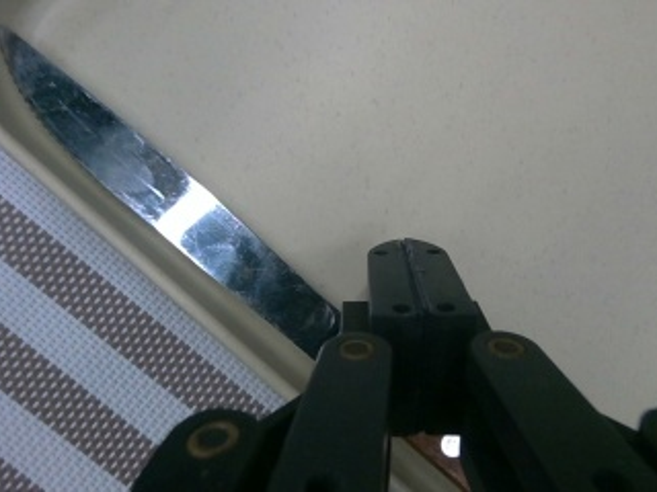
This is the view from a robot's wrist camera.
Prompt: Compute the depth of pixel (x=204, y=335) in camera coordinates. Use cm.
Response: 11.8 cm.

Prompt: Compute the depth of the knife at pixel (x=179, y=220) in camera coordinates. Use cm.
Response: 11.9 cm.

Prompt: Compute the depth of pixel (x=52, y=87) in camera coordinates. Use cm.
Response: 12.1 cm.

